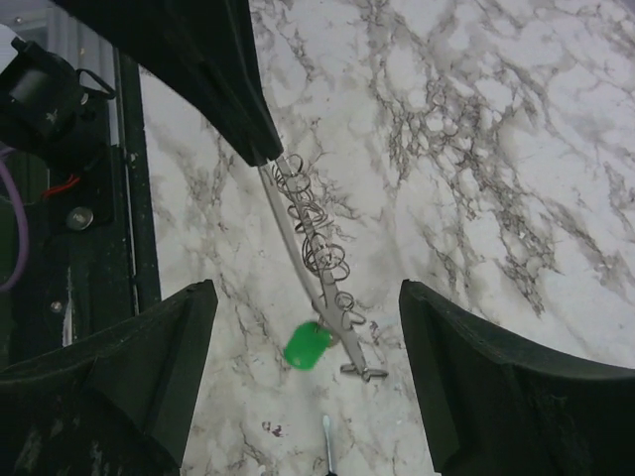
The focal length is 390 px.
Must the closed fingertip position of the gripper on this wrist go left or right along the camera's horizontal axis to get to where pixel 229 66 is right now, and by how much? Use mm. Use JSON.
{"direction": "left", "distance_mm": 27}

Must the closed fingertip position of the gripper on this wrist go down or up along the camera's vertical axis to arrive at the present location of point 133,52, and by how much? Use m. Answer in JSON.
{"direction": "up", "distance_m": 0.081}

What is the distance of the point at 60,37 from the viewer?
1.843ft

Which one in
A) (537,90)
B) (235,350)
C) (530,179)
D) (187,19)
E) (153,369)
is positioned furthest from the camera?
(537,90)

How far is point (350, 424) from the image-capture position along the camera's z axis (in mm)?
362

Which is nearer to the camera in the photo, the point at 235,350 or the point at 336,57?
the point at 235,350

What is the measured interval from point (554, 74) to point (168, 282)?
0.559m

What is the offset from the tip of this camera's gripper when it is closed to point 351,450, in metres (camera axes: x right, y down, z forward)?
(0.034, 0.173, 0.205)

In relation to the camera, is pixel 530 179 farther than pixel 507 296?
Yes

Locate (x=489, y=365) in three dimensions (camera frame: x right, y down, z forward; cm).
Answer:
(3.1, 2.3, 7.1)

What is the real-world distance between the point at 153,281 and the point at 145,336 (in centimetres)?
35.9

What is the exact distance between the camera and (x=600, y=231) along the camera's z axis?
43.1 centimetres

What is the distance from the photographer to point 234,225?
1.453 feet

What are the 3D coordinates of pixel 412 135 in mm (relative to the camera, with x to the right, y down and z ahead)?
(114, -132, 485)

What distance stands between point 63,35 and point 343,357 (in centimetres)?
60.4

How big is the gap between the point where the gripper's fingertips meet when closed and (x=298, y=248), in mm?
283

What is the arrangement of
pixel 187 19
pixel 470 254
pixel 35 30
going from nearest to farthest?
pixel 187 19 → pixel 470 254 → pixel 35 30

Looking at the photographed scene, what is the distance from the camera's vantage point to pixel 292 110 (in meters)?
0.503

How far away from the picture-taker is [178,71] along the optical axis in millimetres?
134

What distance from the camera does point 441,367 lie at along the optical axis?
101 mm

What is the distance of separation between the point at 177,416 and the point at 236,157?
402mm

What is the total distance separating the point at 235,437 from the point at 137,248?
0.231m

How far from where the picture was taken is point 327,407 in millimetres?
369

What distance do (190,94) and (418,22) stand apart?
1.736ft

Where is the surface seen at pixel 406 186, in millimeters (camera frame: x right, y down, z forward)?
(101, -63, 457)

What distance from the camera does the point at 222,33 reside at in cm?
12.9

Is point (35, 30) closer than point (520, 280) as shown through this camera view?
No
